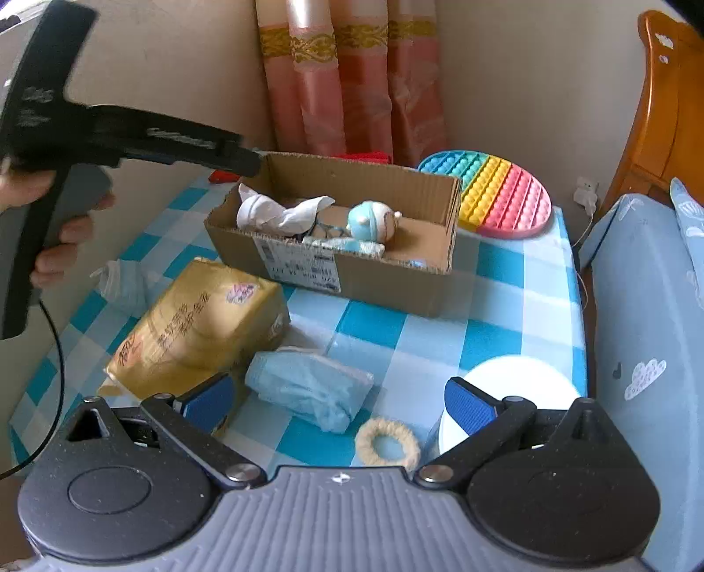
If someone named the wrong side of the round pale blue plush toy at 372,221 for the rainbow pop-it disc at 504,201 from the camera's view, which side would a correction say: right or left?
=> right
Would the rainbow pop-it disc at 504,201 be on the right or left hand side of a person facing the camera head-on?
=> left
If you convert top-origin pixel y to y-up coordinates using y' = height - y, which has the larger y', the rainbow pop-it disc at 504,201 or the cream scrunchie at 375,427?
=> the rainbow pop-it disc
